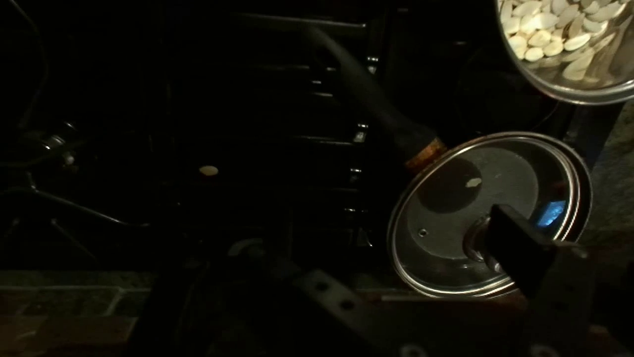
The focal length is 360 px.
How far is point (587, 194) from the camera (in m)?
0.356
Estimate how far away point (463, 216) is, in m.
0.388
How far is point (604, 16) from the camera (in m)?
0.306
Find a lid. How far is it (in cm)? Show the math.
Location: (507, 169)
Edges: (401, 278), (566, 155)
Apparent size = sqrt((566 - 401)**2 + (278 - 155)**2) = 206 px
Actual size ~ 19.4 cm
Depth = focal length * actual size / apparent size = 360 * 19.4 / 206 = 33.9 cm
